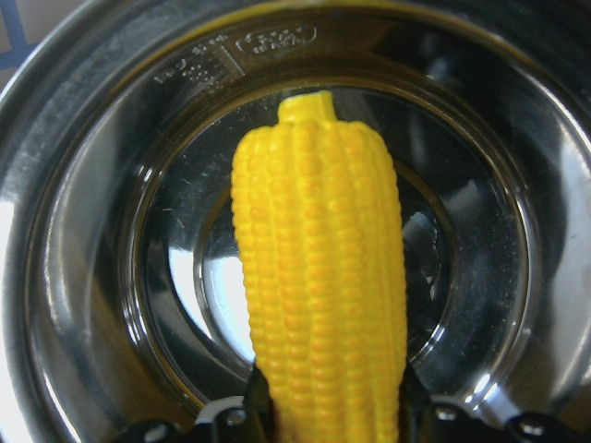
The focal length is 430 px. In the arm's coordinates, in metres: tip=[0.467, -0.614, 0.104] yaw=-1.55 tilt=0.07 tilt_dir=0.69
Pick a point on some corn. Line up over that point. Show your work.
Corn: pixel (319, 276)
Spot straight below the gripper: (329, 377)
Gap right in the image ≈ -0.002 m
Gap up in the image ≈ 0.043 m
Image right, in the arm's axes = (cos(yaw), sin(yaw)) = (cos(-1.55), sin(-1.55)) = (0.021, -1.000)
Image up, in the arm's axes = (-sin(yaw), cos(yaw)) = (1.000, 0.021)
Move = gap right × image right + gap up × image up = -0.002 × (0.021, -1.000) + 0.043 × (1.000, 0.021) = (0.043, 0.003) m
Target = tip + move = (0.467, -0.614) + (0.043, 0.003) = (0.510, -0.611) m
Length of the move = √(0.043² + 0.003²) = 0.043 m
Lined up before moving (within 0.02 m)? 0.043 ≥ 0.02, so no
